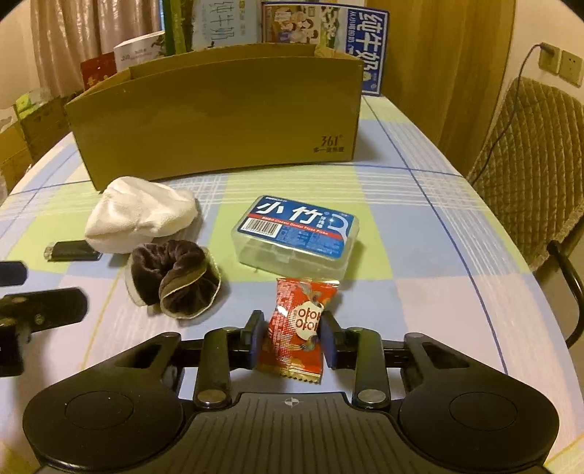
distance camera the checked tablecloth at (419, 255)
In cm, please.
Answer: 21.7 cm or so.
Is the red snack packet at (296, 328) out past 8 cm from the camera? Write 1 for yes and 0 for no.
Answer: 1
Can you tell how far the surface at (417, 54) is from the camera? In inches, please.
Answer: I'd say 21.4 in.
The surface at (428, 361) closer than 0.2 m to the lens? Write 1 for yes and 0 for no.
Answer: 1
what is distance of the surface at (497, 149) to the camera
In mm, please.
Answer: Its depth is about 604 mm.
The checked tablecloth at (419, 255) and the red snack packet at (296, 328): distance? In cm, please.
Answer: Around 14.1 cm, point to point.
